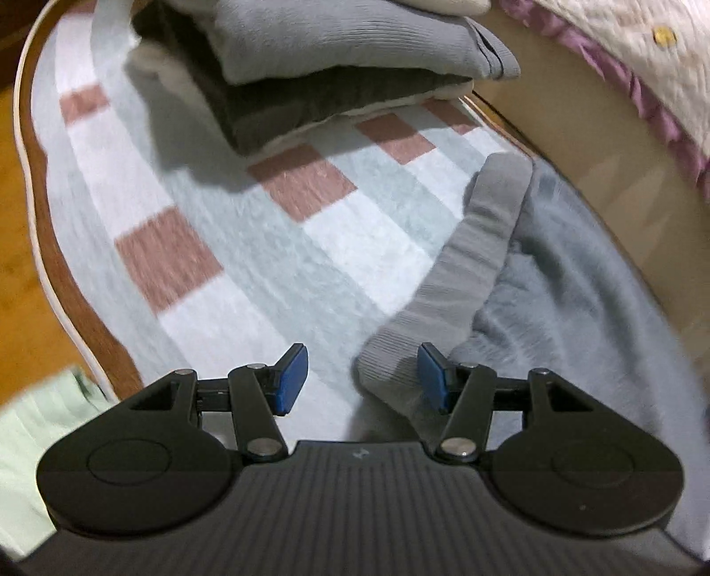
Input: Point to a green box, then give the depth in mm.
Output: green box not visible
Input: Please compute the straight-line distance between point (179, 334) and point (414, 50). (in mm)
Output: 267
Input: distance from camera to point (274, 53) in mm?
Output: 158
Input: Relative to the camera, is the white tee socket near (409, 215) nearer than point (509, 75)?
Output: no white tee socket in view
Input: Is there a checked mat in this image?
Output: yes
